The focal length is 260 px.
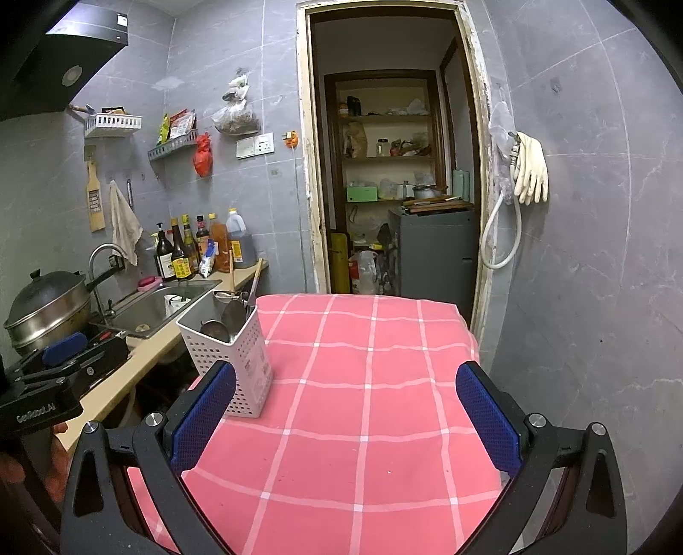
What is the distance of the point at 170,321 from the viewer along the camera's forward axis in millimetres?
632

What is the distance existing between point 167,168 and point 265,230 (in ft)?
2.17

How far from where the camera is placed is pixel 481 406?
0.08 metres

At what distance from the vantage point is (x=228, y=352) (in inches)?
11.66

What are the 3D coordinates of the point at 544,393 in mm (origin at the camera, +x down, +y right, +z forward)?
(352, 676, 635)

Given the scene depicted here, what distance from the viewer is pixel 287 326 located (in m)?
0.56

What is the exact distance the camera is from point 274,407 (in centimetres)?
36.5

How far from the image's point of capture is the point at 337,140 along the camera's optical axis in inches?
78.43

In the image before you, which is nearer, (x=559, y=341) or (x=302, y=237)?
(x=559, y=341)

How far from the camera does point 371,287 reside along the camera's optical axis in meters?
2.03

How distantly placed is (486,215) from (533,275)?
12.31 inches

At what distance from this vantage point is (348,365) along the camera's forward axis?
45.4 centimetres

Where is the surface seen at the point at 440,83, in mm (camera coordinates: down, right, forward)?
(-1680, 803, 1564)

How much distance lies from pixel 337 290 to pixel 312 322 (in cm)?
150.4

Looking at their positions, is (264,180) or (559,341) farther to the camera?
(264,180)

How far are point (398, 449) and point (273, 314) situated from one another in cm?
42.5

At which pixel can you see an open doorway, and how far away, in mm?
(393, 192), 2110 mm

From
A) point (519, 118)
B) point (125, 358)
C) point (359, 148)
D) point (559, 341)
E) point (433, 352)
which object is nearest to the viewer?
point (125, 358)
